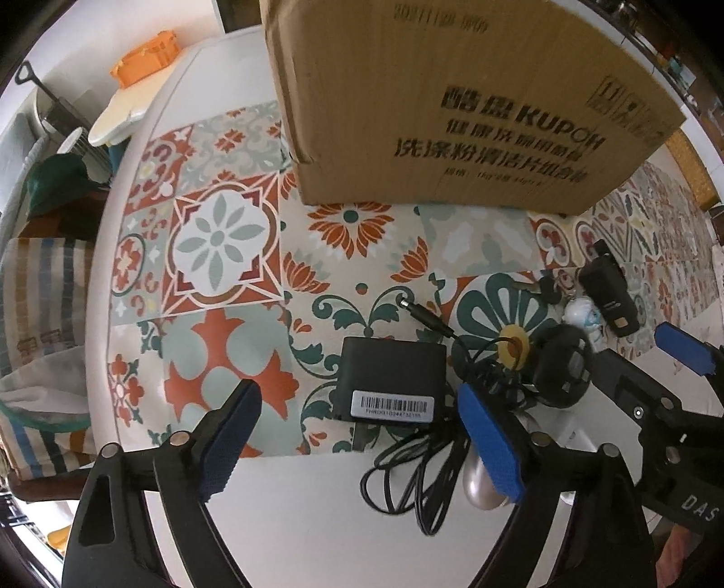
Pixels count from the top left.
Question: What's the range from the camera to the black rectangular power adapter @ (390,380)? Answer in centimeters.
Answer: approx. 12 cm

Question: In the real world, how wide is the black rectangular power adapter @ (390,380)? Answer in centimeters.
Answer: approx. 5 cm

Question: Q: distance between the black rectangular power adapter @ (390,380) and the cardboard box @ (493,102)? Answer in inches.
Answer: approx. 5 in

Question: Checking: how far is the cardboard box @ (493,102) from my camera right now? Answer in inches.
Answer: approx. 3 in

